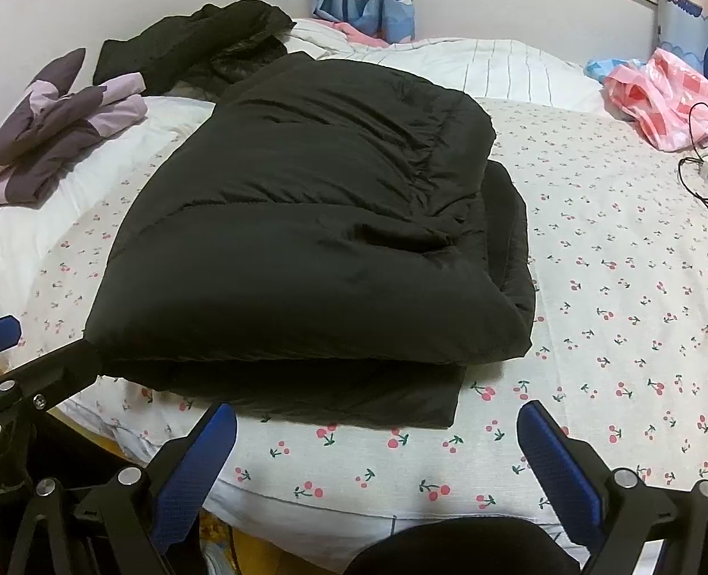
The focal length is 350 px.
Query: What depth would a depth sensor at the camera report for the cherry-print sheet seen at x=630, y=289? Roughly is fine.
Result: Depth: 23 cm.
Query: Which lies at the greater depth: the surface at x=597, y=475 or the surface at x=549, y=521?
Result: The surface at x=549, y=521 sits farther back.
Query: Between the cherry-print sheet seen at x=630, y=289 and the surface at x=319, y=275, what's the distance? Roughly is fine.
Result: Roughly 28 cm.
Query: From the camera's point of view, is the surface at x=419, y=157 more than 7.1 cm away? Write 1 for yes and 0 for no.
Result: 1
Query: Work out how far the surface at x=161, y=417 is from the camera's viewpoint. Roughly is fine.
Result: It's about 18 cm away.
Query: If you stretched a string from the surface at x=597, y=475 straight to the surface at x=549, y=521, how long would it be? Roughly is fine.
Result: About 11 cm, straight-line.
